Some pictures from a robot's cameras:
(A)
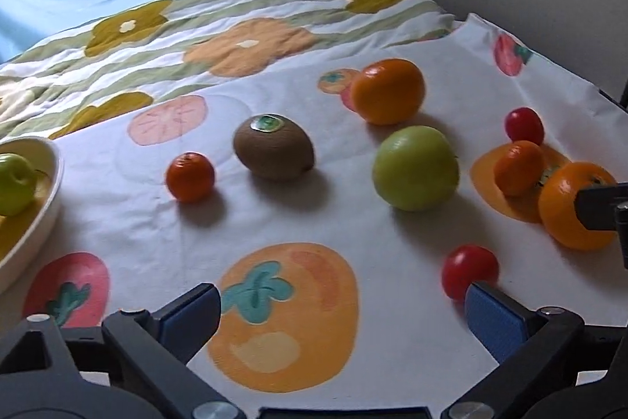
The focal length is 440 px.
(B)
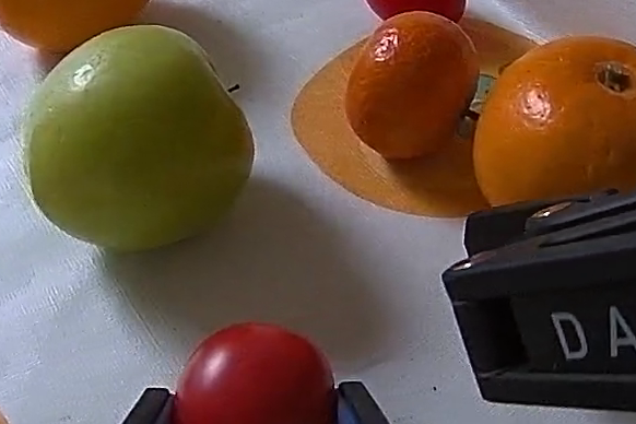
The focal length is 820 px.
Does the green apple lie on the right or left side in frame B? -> left
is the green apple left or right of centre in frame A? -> right
